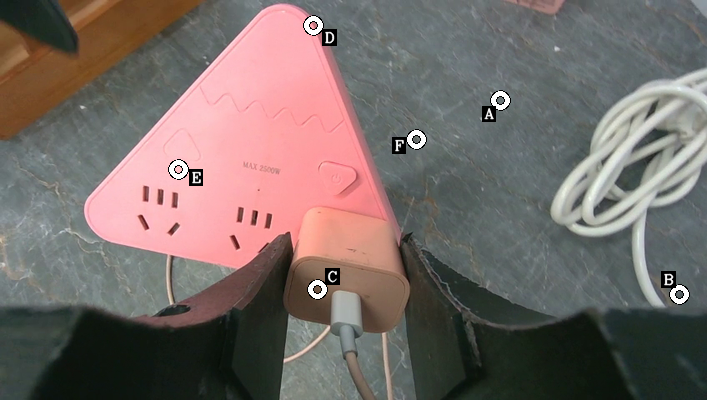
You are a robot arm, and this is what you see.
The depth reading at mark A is 31.5 cm.
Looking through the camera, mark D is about 13.1 cm away.
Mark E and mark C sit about 8.0 cm from each other.
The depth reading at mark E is 15.1 cm.
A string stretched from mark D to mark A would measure 23.5 cm.
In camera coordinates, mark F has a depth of 31.4 cm.
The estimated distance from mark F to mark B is 23.2 cm.
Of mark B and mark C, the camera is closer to mark C.
